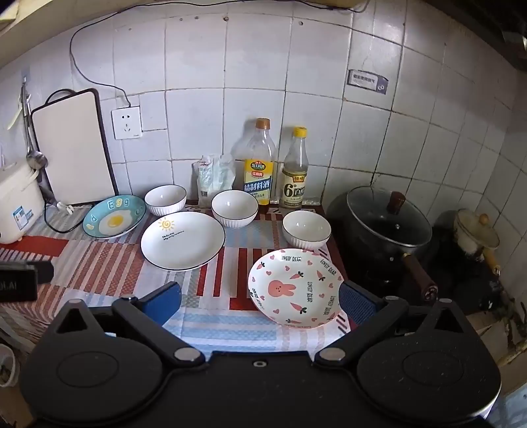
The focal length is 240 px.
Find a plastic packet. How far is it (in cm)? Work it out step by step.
Pixel: (214, 170)
Edges: (197, 182), (234, 177)
Apparent size = √((234 - 197)² + (182 - 177)²) = 37 px
Physical size ≈ 10.4 cm
Distance from the camera = focal length · physical size / apparent size = 240 · 10.4 / 37 = 67.5 cm
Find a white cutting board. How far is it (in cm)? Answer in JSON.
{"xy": [68, 125], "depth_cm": 48.3}
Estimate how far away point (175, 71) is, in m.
0.474
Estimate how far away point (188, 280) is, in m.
0.488
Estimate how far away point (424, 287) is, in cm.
33.0
